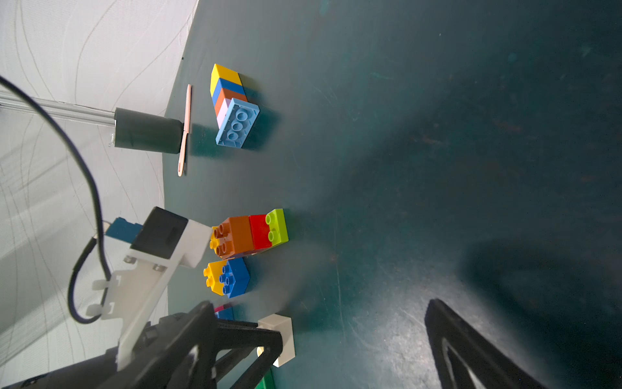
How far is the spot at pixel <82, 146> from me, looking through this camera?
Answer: Somewhere near 0.664 m.
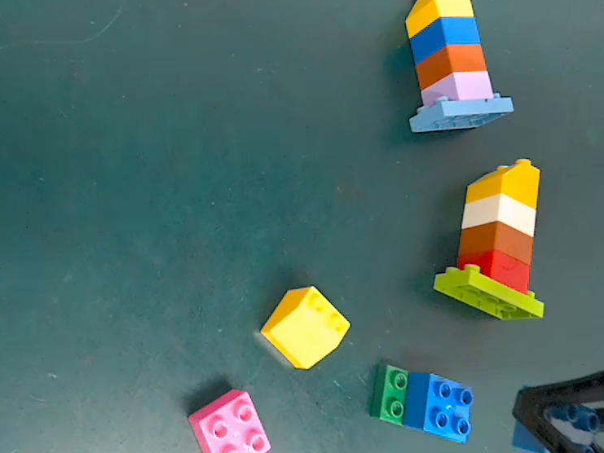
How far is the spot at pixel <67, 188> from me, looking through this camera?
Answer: Somewhere near 0.280 m.
